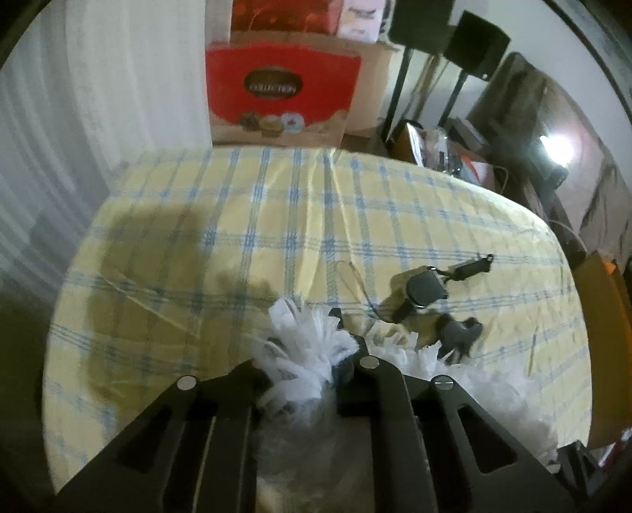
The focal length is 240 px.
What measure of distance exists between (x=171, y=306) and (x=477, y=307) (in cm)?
22.4

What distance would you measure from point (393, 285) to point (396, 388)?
0.357 feet

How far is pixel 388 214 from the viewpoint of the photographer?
0.199 metres

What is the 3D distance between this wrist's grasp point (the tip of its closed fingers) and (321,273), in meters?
0.038

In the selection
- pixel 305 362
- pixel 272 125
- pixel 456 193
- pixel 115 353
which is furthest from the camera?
pixel 272 125

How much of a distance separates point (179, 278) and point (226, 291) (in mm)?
35

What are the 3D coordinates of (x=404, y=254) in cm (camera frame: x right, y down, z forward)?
(7.0, 0.0, 17.9)

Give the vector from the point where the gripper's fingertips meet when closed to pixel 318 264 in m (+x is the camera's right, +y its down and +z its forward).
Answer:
(0.003, -0.028, 0.033)

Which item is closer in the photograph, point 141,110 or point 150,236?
point 150,236

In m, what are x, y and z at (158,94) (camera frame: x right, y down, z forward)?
(-0.216, -0.221, 0.232)

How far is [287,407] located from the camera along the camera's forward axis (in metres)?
0.064

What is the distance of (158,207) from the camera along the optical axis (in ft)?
0.566

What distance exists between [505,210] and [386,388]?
307mm

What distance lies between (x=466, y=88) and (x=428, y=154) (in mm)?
565

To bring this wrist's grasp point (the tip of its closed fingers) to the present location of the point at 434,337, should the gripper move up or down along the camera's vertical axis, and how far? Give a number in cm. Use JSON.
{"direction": "down", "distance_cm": 2.2}

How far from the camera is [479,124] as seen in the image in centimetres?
73.0

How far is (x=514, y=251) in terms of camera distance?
20.7 cm

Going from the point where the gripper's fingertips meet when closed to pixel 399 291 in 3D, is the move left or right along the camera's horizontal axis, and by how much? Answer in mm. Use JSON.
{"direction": "right", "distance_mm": 59}

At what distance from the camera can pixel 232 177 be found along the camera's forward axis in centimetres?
19.6

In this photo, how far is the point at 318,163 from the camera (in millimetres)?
215

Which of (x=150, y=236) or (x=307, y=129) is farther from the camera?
(x=307, y=129)

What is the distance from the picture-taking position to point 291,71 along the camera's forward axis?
1.189 ft

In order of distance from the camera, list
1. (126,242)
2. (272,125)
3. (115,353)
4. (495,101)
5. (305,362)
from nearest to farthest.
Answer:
(305,362) < (115,353) < (126,242) < (272,125) < (495,101)

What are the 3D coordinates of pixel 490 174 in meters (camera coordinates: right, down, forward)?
(0.547, -0.247, 0.581)

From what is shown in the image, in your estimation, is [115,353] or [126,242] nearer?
[115,353]

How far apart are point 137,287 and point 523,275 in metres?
0.351

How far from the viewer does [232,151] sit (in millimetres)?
214
